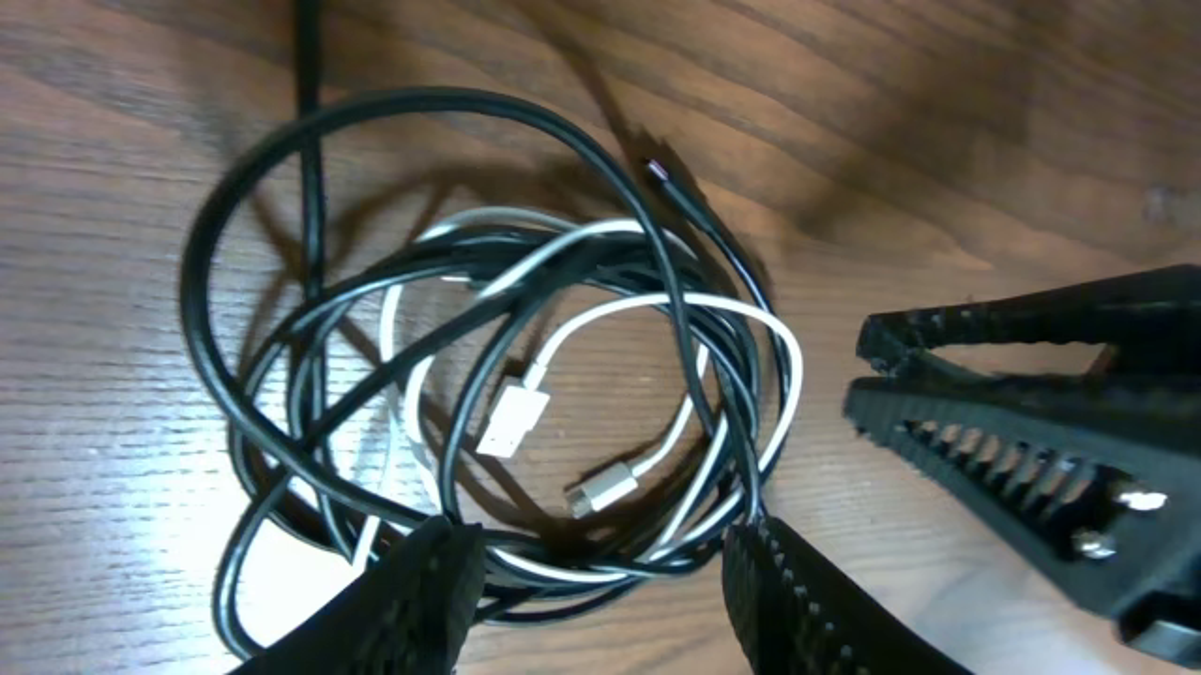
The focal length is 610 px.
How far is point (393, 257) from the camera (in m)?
0.15
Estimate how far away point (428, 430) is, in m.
0.18
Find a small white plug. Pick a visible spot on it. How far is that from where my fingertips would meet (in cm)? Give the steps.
Where the fingertips would meet: at (598, 554), depth ≈ 9.5 cm
Small white plug: at (518, 405), depth ≈ 18.6 cm
Forward = object depth - fingertip depth = 18.6 - 9.5 = 9.1 cm
Right of the fingertips ≈ -2.5 cm
Down from the fingertips ≈ -1.3 cm
Distance = √(forward² + right² + down²) = √(9.1² + (-2.5)² + (-1.3)²) = 9.5 cm
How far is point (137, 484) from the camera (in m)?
0.15
